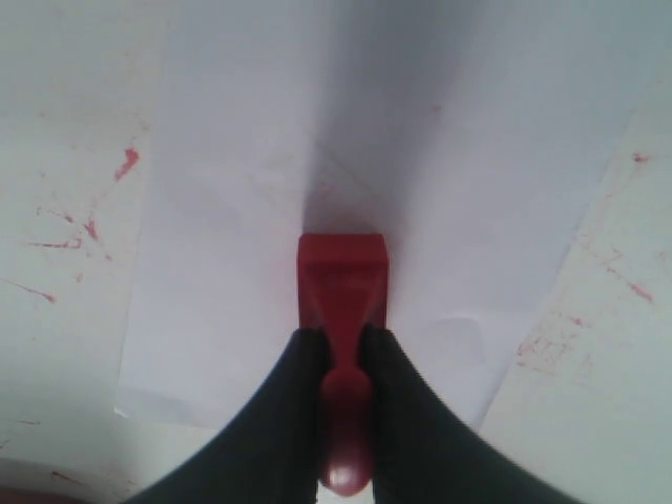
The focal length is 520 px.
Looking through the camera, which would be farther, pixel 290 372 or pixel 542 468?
pixel 542 468

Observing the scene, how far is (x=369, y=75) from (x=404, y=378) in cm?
6.5

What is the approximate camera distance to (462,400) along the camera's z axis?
155mm

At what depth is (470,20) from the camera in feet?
0.36

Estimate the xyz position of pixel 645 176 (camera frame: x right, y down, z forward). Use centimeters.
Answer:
(7.5, -1.2, 12.6)

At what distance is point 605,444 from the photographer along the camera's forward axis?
0.16 m

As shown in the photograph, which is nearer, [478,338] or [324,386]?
[324,386]

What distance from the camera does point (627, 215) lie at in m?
0.13

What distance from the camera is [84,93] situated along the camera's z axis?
11.7cm

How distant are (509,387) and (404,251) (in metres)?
0.06

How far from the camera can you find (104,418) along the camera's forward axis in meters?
0.16

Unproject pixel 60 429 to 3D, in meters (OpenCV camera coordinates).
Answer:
(-0.083, 0.061, 0.159)

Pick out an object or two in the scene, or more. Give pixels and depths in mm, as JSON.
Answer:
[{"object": "white paper", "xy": [232, 190], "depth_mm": 126}, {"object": "red stamp", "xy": [342, 285], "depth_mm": 116}]

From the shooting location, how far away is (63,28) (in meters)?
0.11

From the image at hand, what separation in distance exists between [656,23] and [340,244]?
8.4 cm

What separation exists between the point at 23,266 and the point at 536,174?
5.17 inches

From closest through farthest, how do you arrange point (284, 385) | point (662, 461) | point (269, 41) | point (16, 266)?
point (284, 385)
point (269, 41)
point (16, 266)
point (662, 461)

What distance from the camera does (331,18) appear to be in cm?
11.0
